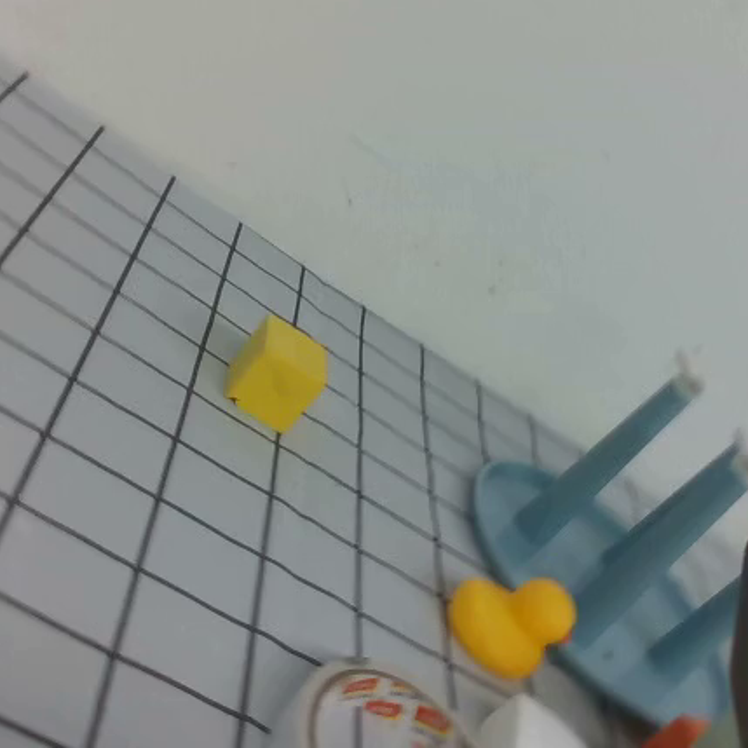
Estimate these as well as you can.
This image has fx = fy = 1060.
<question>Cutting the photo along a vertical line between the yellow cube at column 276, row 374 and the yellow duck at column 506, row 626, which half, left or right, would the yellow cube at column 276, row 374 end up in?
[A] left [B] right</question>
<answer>[A] left</answer>
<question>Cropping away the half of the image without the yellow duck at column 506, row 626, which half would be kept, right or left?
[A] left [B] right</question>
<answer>[B] right</answer>
